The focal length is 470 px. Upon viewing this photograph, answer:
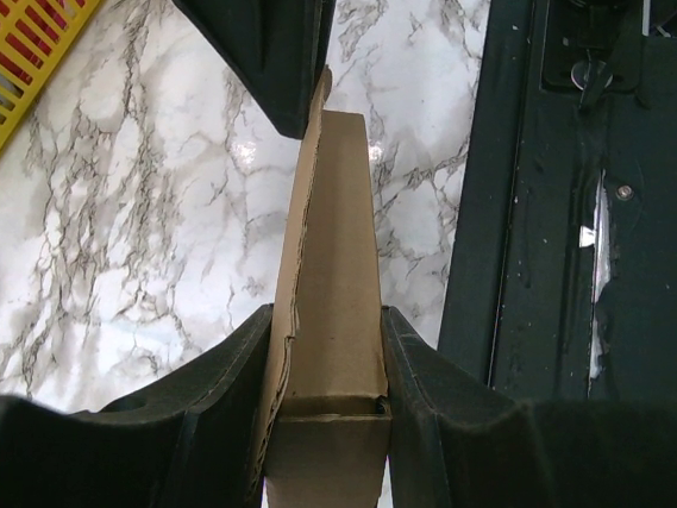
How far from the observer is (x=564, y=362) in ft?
1.00

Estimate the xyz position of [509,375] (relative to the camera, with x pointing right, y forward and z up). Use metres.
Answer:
(0.115, 0.309, -0.082)

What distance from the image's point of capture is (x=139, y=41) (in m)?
0.44

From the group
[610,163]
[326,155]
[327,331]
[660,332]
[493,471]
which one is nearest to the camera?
[493,471]

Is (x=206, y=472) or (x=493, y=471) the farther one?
(x=206, y=472)

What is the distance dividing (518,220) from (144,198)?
0.30 meters

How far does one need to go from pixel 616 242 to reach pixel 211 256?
299mm

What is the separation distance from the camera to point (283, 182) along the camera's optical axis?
1.236 ft

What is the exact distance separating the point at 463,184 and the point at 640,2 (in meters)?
0.20

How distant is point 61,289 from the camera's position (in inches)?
14.99

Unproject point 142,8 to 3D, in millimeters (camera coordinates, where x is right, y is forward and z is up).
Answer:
(-191, 456, 239)

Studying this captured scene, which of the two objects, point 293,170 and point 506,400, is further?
point 293,170

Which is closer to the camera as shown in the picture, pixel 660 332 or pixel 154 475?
pixel 154 475

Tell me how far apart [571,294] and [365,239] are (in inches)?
8.75

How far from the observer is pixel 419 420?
6.5cm

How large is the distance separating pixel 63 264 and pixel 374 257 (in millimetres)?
336

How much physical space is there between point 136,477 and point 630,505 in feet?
0.16

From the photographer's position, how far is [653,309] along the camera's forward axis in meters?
0.30

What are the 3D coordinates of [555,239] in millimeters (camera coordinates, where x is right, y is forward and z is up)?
(156, 330, 10)

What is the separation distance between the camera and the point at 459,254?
34.1 cm

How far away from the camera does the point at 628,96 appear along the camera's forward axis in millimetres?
348

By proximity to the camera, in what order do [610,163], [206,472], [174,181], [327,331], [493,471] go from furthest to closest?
1. [174,181]
2. [610,163]
3. [327,331]
4. [206,472]
5. [493,471]

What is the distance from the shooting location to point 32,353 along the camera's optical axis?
369mm
